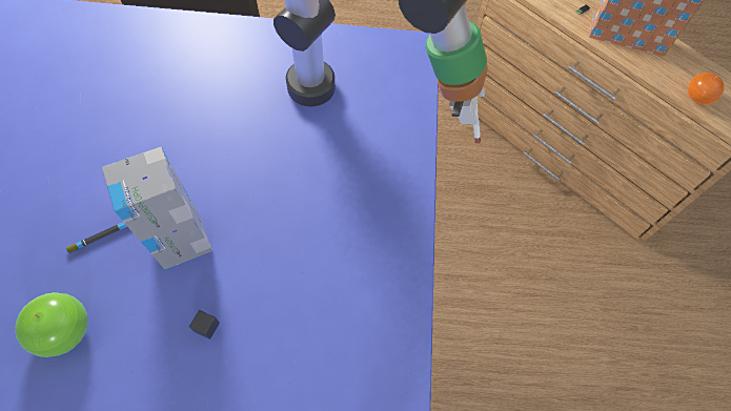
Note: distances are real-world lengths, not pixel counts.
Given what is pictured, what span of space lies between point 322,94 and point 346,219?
0.228 metres

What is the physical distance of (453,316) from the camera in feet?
5.236

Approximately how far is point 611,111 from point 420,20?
0.983 metres

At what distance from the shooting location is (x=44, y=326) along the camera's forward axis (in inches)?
29.21

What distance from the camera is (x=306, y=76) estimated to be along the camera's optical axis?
3.088 ft

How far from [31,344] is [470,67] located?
25.83 inches

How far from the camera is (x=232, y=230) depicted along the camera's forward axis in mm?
886

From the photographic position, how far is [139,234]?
0.741 meters

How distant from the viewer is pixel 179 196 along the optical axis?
0.703 metres

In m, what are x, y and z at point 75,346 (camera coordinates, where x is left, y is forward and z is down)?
(0.388, 0.781, 0.188)

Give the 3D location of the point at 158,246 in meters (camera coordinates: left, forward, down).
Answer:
(0.283, 0.787, 0.056)

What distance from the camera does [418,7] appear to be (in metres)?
0.621

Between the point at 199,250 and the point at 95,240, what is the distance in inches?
6.33

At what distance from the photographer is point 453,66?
68.0 cm

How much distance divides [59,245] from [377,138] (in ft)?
1.703

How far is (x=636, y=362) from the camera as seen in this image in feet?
5.085

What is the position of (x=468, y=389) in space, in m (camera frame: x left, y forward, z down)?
(-0.277, 1.511, 0.491)
